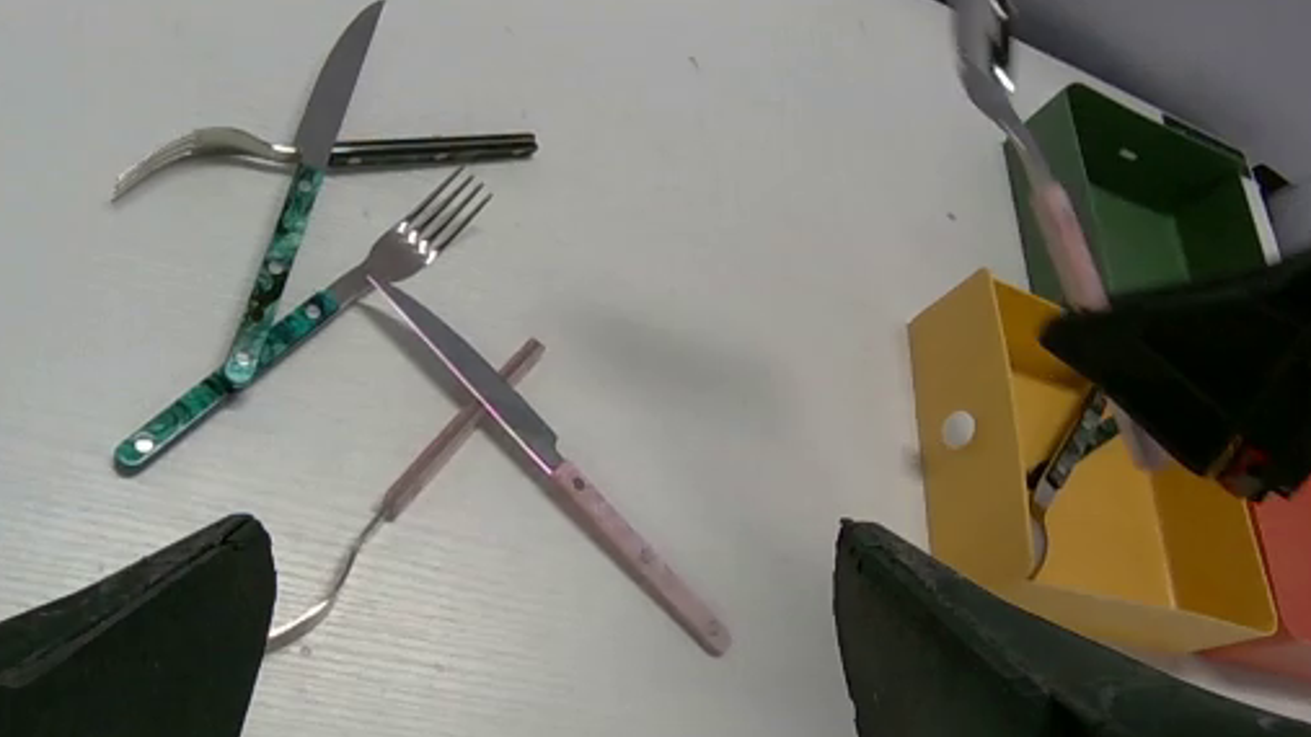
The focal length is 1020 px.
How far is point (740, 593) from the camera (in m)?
0.495
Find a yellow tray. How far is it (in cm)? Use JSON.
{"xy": [1154, 567], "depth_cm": 63.0}
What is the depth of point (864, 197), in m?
0.653
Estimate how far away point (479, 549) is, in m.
0.446
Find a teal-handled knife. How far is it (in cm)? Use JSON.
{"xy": [332, 94], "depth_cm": 50.2}
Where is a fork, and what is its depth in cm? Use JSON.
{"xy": [412, 244], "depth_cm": 49.0}
